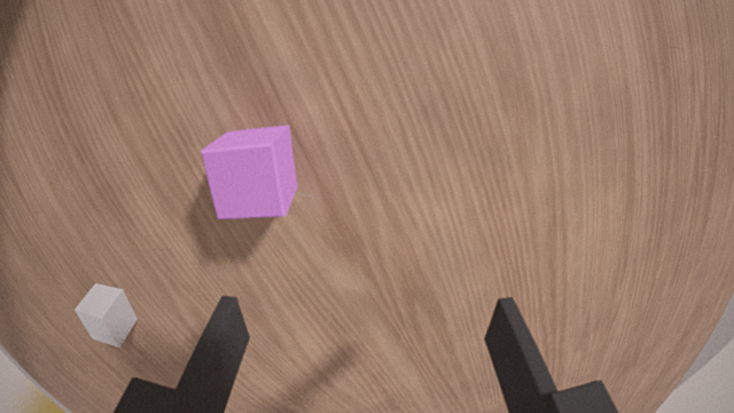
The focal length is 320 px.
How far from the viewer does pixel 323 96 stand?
10.6 cm

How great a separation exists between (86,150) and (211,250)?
0.272 ft

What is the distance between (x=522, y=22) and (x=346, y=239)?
0.113m

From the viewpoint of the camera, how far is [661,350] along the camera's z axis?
0.742 ft

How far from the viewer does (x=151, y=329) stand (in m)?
0.164

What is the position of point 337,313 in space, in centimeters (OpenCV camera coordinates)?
(-1.5, 5.5, 15.4)

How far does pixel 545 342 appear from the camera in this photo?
0.589 feet

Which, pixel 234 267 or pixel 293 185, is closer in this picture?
pixel 293 185

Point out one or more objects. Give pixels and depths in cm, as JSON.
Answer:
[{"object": "block", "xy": [251, 172], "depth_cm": 9.2}]

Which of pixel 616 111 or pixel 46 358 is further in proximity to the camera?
pixel 46 358

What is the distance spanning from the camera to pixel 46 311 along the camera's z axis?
165 mm

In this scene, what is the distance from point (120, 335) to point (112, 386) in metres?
0.174

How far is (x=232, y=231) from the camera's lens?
0.130 metres

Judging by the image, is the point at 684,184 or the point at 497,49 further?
the point at 684,184

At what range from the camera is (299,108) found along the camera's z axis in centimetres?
10.8

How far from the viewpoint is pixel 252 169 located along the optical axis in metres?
0.092

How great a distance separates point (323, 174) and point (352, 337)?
0.315ft

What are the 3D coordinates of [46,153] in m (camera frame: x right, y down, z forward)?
(-0.174, -0.029, 0.106)
